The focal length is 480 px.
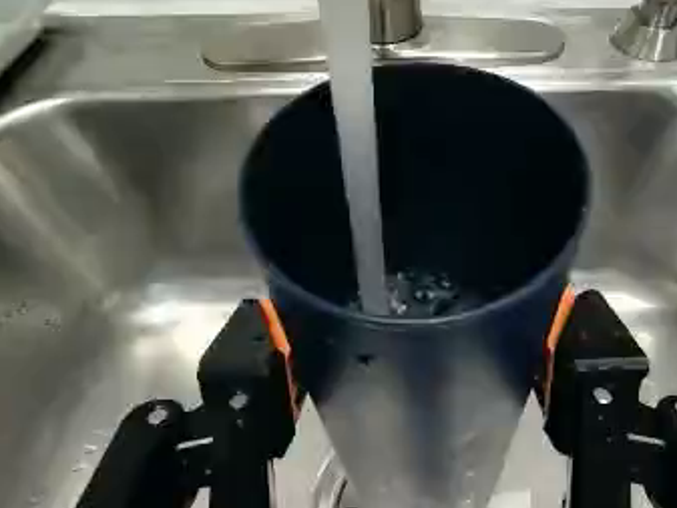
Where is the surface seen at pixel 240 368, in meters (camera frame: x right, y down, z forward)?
(-0.023, 0.027, 0.127)

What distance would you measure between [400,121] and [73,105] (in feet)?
0.891

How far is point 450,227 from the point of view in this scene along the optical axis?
15.7cm

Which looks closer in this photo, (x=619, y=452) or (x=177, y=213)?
(x=619, y=452)

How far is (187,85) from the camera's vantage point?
1.024 feet

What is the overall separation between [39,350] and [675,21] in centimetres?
47.2

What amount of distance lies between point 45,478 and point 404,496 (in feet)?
1.019

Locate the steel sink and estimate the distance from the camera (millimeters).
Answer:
[19,372], 344 millimeters

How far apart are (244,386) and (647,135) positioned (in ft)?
0.952

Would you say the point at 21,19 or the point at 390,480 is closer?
the point at 390,480

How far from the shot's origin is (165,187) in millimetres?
363

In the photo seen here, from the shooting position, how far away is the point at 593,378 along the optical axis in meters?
0.112

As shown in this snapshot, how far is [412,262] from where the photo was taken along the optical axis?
17.0cm

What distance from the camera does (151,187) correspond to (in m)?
0.363

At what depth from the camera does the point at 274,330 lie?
0.138 meters

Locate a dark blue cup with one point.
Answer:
[450,384]

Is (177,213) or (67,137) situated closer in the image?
(67,137)

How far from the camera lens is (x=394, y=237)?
16.6 cm

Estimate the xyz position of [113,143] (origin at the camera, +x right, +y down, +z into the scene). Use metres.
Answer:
(-0.150, -0.077, 0.340)
